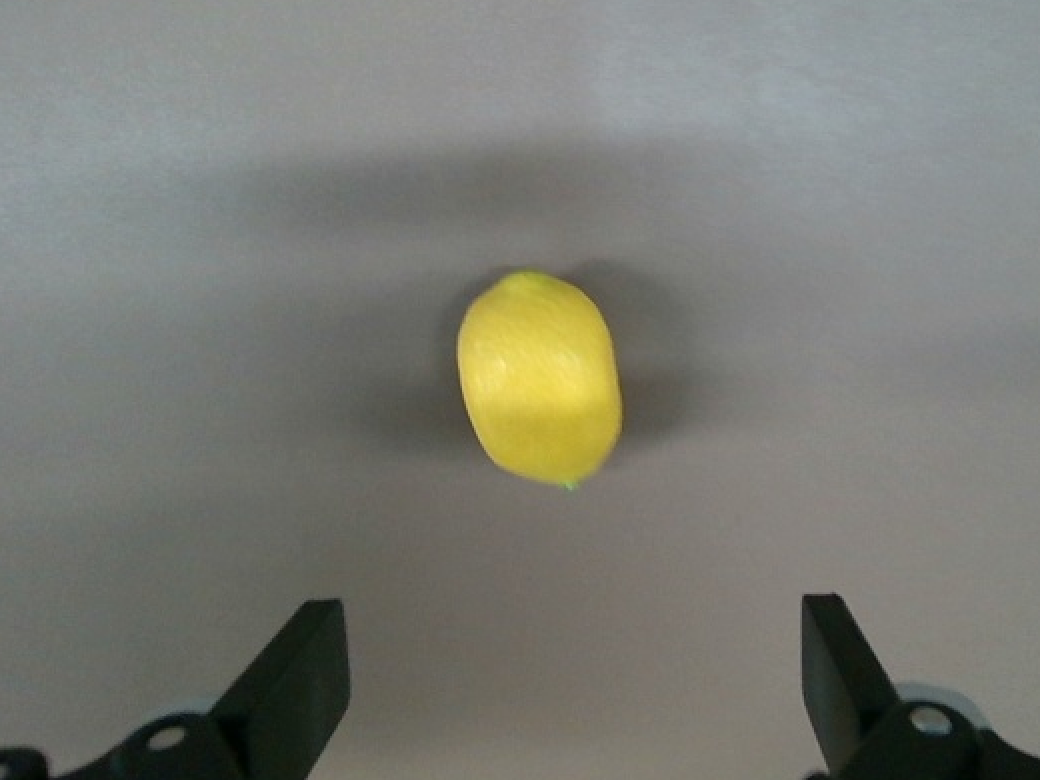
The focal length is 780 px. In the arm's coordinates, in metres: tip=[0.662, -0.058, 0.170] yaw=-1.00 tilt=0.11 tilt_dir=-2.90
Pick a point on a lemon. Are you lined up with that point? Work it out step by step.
Lemon: at (541, 377)
Going straight down, the gripper lands at: (606, 410)
Gap right in the image ~ -0.023 m
Gap up in the image ~ 0.015 m
Image right, in the arm's axes = (cos(yaw), sin(yaw)) = (cos(-1.00), sin(-1.00)) = (0.540, -0.841)
Image up, in the arm's axes = (-sin(yaw), cos(yaw)) = (0.841, 0.540)
Move = gap right * image right + gap up * image up = -0.023 * (0.540, -0.841) + 0.015 * (0.841, 0.540) = (0.000, 0.027) m
Goal = tip + move = (0.662, -0.058) + (0.000, 0.027) = (0.662, -0.031) m
Length of the move = sqrt(0.000**2 + 0.027**2) = 0.027 m
Lined up (within 0.02 m)? 0.027 >= 0.02, so no
